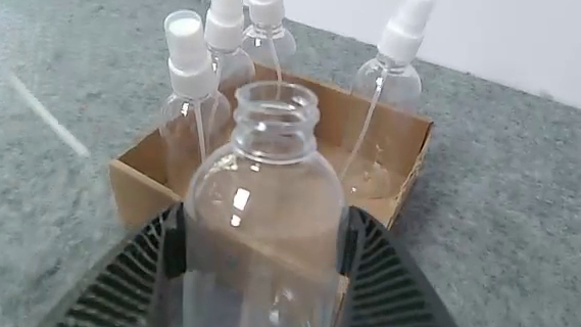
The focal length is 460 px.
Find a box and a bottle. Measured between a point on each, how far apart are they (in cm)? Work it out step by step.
Box: pixel (137, 175), depth ≈ 26.6 cm
Bottle: pixel (264, 206), depth ≈ 11.3 cm
Offset across the image ≈ 7.4 cm
Depth offset = 26.6 − 11.3 = 15.3 cm
Straight-line distance = √(offset across the image² + depth offset²) = √(7.4² + 15.3²) = 17.0 cm
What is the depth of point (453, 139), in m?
0.37
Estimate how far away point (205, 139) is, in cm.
26.7
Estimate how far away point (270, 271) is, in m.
0.11
